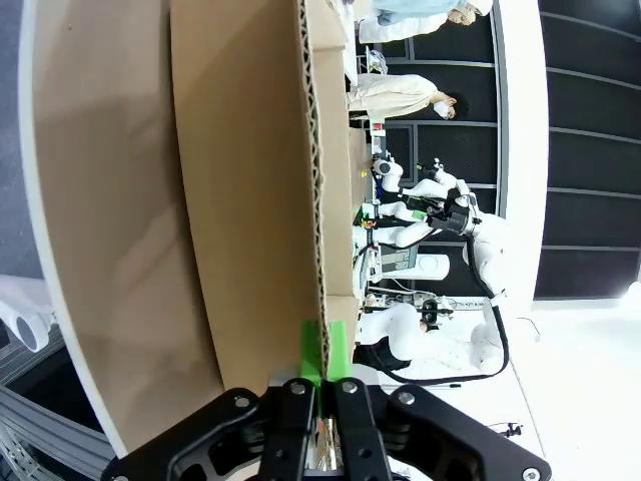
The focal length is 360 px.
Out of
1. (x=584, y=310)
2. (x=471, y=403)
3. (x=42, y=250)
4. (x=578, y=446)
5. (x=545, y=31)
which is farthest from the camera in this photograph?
(x=584, y=310)

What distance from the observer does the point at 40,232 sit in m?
0.141

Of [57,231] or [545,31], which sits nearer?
[57,231]

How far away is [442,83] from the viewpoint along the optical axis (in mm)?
4468

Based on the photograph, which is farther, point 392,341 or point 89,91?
point 392,341

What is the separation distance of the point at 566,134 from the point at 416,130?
2199 mm

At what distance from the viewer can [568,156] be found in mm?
4160

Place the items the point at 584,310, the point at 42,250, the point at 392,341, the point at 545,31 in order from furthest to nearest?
the point at 584,310 > the point at 545,31 > the point at 392,341 > the point at 42,250

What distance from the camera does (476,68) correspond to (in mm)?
4267

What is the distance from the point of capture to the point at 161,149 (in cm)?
23.5

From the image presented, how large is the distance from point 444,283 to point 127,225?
547.1cm

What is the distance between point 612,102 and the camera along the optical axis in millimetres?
3723

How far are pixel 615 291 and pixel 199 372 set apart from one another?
6614mm

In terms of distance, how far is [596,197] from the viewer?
4.225 meters

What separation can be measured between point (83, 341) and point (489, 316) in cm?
121.1

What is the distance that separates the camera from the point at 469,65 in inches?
168.59

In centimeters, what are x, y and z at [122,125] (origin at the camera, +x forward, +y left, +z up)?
(19.3, 12.2, 7.4)

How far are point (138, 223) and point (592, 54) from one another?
5.897 m

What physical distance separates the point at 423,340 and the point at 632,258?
5667mm

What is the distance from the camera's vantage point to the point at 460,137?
463.3 cm

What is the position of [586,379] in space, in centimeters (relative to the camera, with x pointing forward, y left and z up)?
(330.8, -318.8, -159.7)

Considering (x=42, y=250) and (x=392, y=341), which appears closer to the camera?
(x=42, y=250)

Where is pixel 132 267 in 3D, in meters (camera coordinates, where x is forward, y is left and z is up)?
(0.208, 0.118, -0.013)
